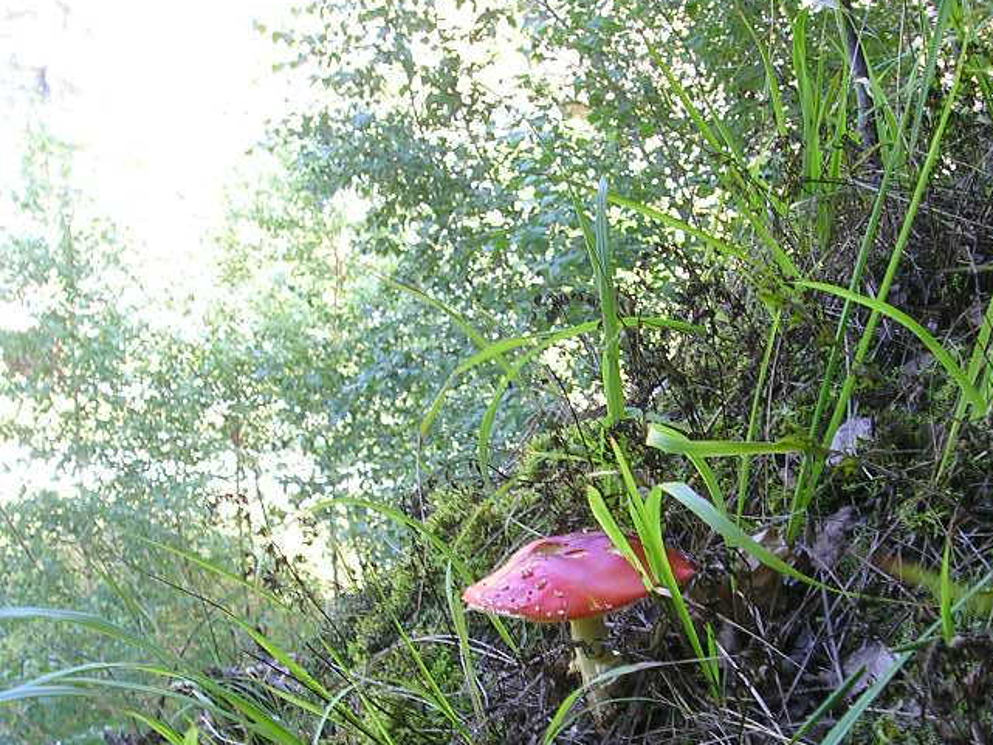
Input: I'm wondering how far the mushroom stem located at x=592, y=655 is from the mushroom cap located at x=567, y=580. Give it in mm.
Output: 63
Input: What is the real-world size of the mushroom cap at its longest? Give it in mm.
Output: 118
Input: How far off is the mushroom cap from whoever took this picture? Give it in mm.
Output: 748
